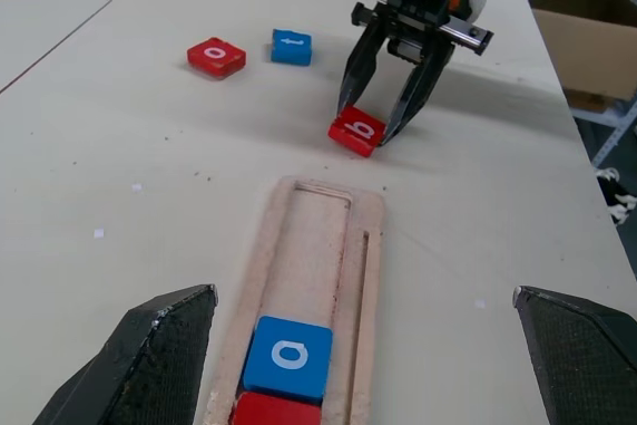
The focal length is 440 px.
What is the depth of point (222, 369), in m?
0.165
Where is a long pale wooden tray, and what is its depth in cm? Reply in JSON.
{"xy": [309, 254], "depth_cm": 20.9}
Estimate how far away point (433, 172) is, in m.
0.272
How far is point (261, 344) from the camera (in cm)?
17.1
